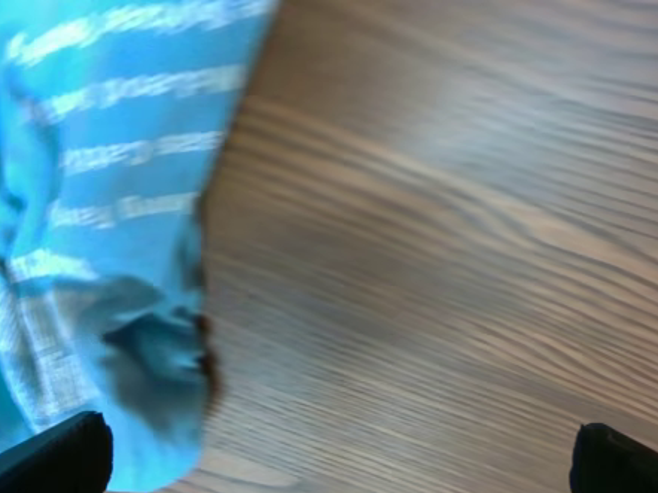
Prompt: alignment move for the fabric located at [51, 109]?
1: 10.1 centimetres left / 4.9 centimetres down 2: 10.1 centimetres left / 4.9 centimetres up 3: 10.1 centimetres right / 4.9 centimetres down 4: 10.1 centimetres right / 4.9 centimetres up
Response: 2

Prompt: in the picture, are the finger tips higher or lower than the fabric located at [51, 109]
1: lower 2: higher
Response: 1

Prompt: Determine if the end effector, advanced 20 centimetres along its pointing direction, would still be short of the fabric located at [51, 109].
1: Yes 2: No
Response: 2

